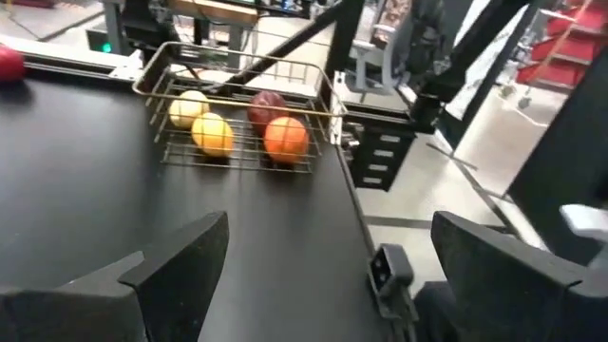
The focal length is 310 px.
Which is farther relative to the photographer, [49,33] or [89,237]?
[49,33]

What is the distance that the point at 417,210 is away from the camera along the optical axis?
201.7 centimetres

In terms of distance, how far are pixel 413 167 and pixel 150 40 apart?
2.214m

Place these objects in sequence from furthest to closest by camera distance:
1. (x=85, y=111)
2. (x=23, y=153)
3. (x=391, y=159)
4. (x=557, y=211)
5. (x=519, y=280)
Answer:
(x=557, y=211) > (x=391, y=159) > (x=85, y=111) > (x=23, y=153) > (x=519, y=280)

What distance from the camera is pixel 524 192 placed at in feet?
7.259

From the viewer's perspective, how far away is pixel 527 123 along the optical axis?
3913 millimetres

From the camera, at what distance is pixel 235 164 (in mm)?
498

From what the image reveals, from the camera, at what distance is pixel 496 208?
223.0cm

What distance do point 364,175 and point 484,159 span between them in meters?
2.554

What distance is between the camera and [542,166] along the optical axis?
2073 mm

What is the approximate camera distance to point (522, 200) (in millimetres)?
2217

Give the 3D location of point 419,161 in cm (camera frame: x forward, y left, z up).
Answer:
(253.5, -93.3, 10.0)

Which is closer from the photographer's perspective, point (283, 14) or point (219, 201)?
point (219, 201)

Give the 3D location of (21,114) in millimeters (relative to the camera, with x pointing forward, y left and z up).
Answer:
(486, 455, 95)

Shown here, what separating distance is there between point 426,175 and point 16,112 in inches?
92.97

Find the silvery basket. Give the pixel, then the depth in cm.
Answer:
(241, 69), 61.9 cm

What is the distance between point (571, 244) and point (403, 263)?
7.065 feet

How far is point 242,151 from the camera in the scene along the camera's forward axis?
52.8cm
